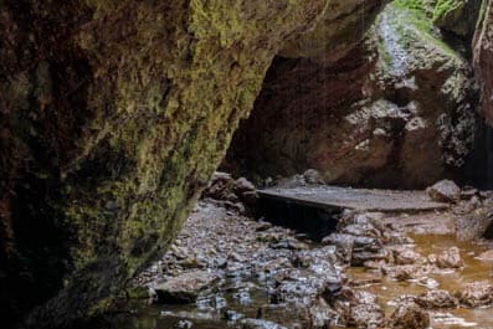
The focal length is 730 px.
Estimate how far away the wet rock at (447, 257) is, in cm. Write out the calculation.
Edge pixels: (431, 258), (462, 258)
True size: about 35.5 cm
Size in the image = 462 - 431 = 31 px
Distance = focal length * true size / size in the image = 730 * 35.5 / 31 = 836.0 cm
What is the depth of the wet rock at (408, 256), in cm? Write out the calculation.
Edge pixels: (389, 256), (422, 256)
True size: about 38.8 cm
Size in the image = 422 - 389 = 33 px
Distance = focal length * true size / size in the image = 730 * 38.8 / 33 = 858.3 cm
